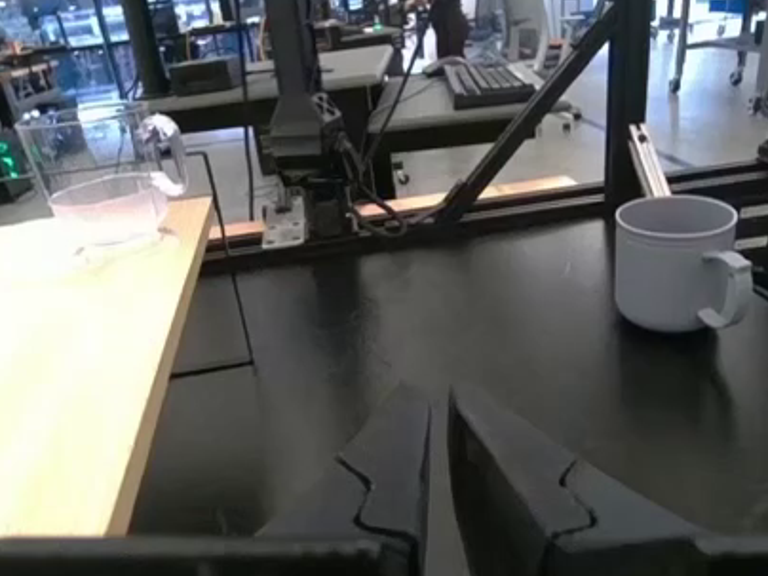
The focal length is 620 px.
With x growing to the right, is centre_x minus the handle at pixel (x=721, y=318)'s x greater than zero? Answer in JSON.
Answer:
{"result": "no"}
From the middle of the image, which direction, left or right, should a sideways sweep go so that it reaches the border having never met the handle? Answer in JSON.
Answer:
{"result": "left"}
